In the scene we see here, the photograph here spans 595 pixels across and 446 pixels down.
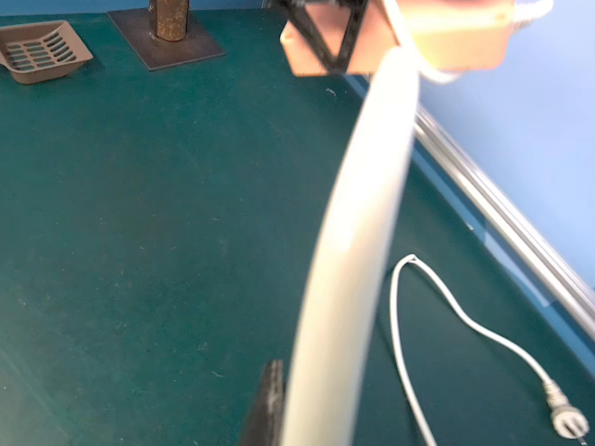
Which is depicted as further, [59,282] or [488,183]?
[488,183]

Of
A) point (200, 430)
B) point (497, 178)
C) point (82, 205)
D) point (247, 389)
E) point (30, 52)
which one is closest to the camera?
point (200, 430)

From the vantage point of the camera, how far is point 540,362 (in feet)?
1.658

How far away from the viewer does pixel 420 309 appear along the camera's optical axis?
47.8 cm

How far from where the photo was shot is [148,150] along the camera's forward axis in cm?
45.0

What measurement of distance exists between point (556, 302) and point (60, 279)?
2.097 ft

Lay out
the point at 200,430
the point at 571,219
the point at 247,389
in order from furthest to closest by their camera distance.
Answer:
the point at 571,219
the point at 247,389
the point at 200,430

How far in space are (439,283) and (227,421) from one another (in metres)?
0.335

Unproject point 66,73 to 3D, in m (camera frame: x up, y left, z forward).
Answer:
(0.199, 0.328, 0.457)

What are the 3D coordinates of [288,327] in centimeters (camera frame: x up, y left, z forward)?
(-11.0, 1.0, 39.9)

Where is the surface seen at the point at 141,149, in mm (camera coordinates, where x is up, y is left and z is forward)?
(95, 212, 447)

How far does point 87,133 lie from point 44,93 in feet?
0.281

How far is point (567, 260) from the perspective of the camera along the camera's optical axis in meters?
0.514

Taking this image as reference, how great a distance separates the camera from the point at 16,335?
11.86 inches

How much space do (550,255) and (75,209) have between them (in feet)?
2.054

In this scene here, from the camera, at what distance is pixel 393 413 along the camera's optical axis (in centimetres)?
39.3

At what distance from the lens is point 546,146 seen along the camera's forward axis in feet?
1.611

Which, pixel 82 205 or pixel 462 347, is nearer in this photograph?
pixel 82 205

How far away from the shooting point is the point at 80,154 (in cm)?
41.1

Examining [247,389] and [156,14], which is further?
[156,14]

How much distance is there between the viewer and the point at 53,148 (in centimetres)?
40.1

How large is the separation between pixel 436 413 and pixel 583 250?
30.9 centimetres

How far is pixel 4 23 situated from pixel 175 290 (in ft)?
1.594
